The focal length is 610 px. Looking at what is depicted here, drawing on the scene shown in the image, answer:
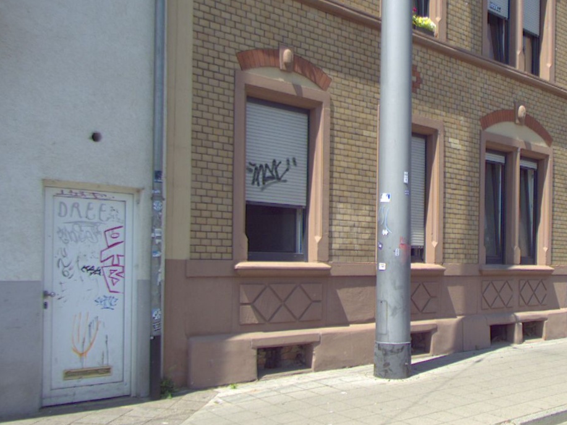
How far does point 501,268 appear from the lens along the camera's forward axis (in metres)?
9.80

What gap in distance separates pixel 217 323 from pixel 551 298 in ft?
22.5

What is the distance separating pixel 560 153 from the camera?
11.1 m

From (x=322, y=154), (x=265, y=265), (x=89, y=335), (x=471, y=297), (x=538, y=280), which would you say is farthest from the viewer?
(x=538, y=280)

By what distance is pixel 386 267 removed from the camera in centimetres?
730

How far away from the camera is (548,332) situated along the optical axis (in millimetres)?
10548

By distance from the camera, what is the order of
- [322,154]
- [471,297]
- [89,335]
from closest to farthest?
1. [89,335]
2. [322,154]
3. [471,297]

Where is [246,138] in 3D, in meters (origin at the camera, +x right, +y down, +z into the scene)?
(-0.42, -0.84, 7.57)

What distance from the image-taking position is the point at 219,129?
7178mm

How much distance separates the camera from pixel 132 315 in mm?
6655

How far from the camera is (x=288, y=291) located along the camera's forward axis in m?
7.55

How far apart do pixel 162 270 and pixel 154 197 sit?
75cm

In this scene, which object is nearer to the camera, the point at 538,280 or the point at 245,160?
the point at 245,160

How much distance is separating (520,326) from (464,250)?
1890 mm

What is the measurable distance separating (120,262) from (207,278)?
0.93m

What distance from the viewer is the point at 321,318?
780cm

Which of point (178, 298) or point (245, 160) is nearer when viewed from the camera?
point (178, 298)

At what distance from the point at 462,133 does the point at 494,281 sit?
2.43 metres

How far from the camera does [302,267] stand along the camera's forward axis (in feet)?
24.8

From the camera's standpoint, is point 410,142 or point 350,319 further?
point 350,319

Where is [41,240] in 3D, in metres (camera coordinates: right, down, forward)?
(-2.26, 0.27, 6.22)

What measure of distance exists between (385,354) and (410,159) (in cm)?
232

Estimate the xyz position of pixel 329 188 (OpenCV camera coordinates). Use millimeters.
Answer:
(601, -294, 7959)
